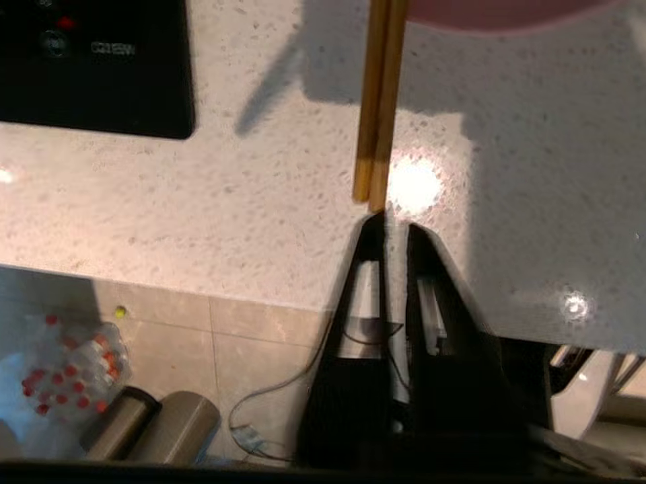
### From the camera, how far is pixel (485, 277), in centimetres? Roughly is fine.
25

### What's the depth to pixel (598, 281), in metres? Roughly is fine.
0.24

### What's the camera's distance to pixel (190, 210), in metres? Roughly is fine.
0.27

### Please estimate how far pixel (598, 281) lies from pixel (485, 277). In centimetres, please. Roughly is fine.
6

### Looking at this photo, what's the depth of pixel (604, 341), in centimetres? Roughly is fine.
25

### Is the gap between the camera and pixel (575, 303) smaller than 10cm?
no

